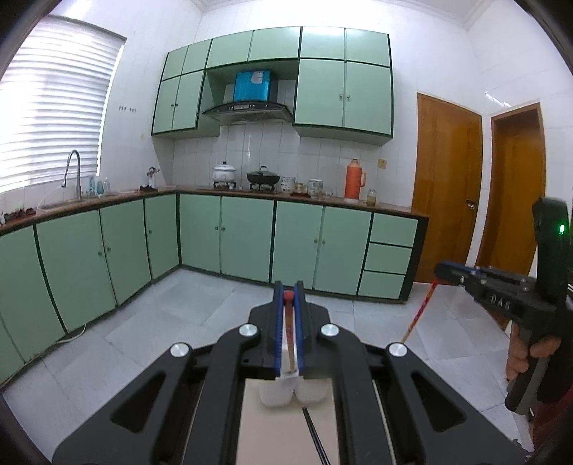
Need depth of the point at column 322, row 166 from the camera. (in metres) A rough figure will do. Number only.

2.0

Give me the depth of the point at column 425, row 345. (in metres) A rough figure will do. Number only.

1.1

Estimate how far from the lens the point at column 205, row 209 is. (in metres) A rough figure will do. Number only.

1.8

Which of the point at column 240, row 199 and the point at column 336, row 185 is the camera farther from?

point at column 336, row 185

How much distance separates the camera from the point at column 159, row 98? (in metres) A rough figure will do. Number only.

1.7

